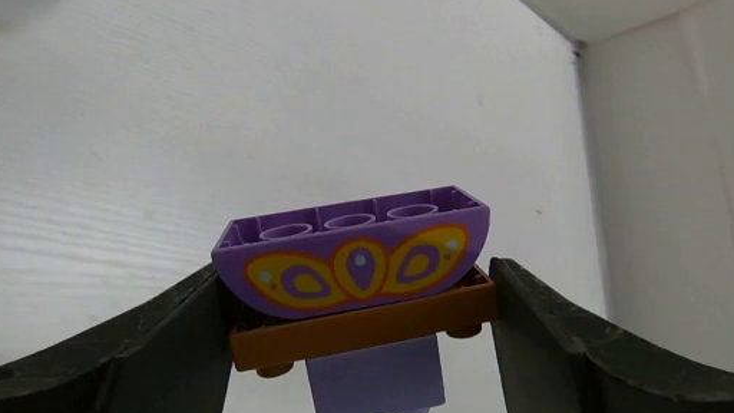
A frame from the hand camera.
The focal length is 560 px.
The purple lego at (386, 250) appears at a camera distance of 5 in.
